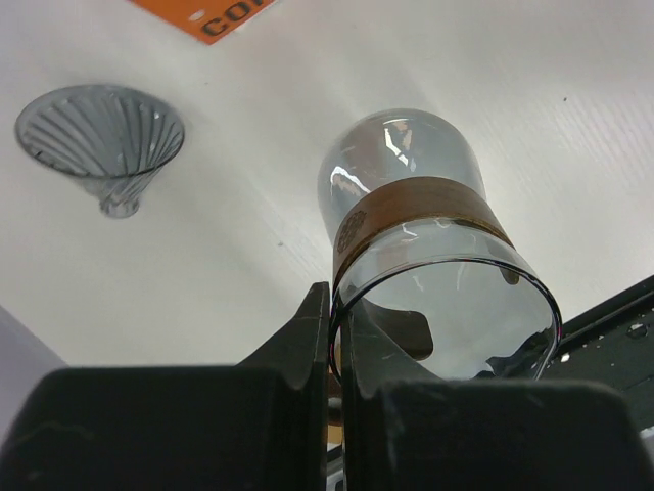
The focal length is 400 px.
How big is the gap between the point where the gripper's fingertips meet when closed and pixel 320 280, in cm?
22.6

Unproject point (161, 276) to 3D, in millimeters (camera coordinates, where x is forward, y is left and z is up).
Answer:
(391, 167, -30)

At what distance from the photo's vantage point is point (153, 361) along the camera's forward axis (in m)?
0.431

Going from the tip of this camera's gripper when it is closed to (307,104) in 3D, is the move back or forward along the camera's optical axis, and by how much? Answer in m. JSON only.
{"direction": "forward", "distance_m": 0.170}

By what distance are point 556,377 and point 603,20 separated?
343 millimetres

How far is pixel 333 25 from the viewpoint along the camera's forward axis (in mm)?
296

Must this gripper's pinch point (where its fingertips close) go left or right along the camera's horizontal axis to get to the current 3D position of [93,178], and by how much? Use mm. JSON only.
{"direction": "left", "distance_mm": 162}

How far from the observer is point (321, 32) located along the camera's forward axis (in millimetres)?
299

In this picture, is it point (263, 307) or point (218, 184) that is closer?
point (218, 184)

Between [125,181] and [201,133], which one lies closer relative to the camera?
[125,181]

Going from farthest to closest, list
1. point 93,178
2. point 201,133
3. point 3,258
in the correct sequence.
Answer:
point 3,258 → point 201,133 → point 93,178

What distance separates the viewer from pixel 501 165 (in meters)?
0.320

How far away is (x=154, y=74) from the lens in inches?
12.69

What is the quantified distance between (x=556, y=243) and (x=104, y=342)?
1.507ft

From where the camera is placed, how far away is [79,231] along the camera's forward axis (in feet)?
1.255

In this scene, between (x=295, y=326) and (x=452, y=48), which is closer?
(x=295, y=326)

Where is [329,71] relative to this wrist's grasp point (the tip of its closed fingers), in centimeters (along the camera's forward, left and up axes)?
(15.9, 0.3, 15.5)

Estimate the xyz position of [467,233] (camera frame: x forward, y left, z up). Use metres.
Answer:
(0.123, -0.042, 0.004)

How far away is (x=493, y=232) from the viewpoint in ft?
0.422

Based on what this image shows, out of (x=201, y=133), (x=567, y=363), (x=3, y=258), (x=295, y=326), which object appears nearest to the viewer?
(x=295, y=326)

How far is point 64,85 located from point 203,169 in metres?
0.134

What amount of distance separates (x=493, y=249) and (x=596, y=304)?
1.001 feet

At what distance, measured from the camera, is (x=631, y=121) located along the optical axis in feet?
0.978

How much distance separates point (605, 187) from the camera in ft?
1.041

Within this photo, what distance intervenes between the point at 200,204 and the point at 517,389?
356 millimetres

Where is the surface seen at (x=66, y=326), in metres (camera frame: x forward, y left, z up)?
(0.427, 0.287, -0.087)

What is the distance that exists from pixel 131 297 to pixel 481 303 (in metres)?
0.370
